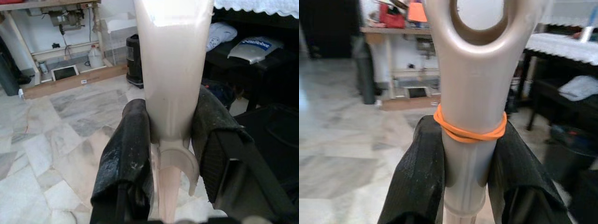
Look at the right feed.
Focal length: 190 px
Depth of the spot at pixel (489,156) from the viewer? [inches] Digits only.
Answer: 2.8
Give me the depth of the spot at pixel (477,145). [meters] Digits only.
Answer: 0.065
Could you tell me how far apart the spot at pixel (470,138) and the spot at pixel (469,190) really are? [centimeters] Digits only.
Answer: 3.2
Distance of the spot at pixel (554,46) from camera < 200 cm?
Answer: yes
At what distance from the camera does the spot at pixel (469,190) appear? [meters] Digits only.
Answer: 0.082
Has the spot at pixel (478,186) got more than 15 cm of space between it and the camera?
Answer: no
